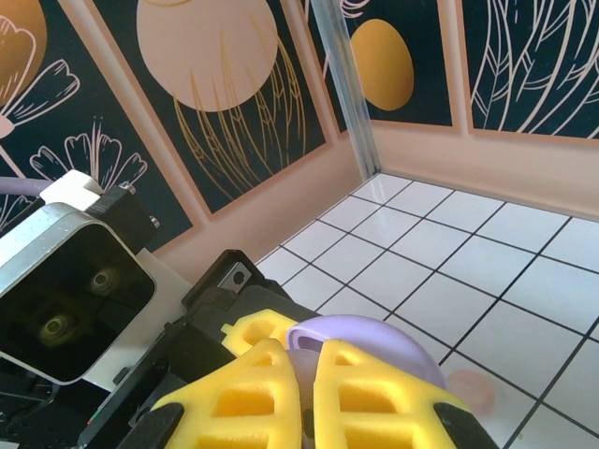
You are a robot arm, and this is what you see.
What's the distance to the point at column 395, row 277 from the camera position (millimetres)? 582 millimetres
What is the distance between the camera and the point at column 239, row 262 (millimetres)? 172 millimetres
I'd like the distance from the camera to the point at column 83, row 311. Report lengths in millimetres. 107 millimetres
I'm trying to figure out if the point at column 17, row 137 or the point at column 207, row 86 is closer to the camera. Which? The point at column 17, row 137
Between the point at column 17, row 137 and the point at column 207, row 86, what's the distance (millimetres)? 303 millimetres
